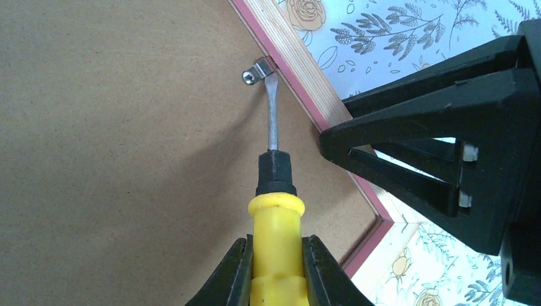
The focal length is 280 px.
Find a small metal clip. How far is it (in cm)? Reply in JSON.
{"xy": [261, 69], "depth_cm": 13.1}
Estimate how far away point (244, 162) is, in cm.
13.1
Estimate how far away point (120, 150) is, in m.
0.110
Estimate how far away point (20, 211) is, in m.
0.096
